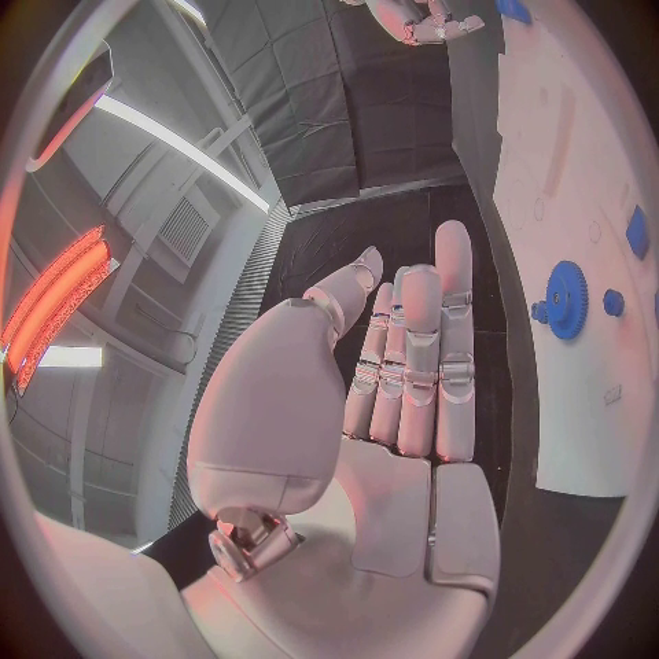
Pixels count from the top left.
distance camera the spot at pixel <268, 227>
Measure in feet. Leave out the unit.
5.4

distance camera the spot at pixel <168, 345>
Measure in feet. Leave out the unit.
4.7

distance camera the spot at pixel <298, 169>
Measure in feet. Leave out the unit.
3.8

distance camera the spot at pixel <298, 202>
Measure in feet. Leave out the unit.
4.5

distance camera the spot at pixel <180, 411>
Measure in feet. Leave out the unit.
4.0

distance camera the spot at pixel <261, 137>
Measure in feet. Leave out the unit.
3.3

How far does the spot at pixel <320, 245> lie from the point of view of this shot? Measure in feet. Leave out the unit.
3.8

